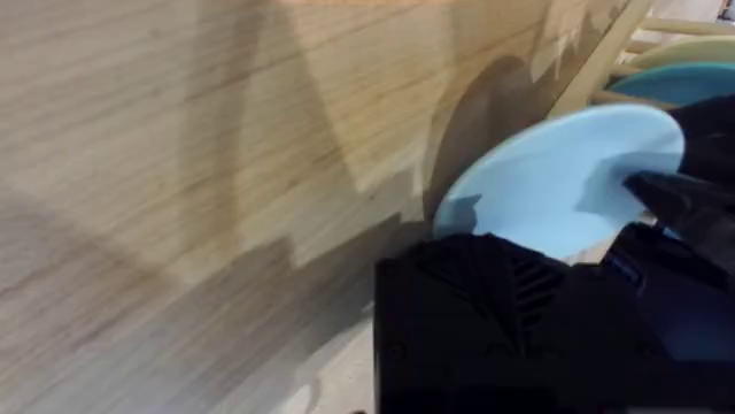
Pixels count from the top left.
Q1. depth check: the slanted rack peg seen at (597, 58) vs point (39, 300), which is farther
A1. The slanted rack peg seen at (597, 58), by depth.

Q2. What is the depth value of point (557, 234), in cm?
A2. Estimated at 21.0 cm.

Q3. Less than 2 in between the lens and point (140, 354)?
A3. No.

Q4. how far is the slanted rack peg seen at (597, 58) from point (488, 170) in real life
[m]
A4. I get 0.150 m.

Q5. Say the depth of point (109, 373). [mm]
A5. Somewhere near 100 mm.

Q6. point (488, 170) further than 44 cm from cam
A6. No.

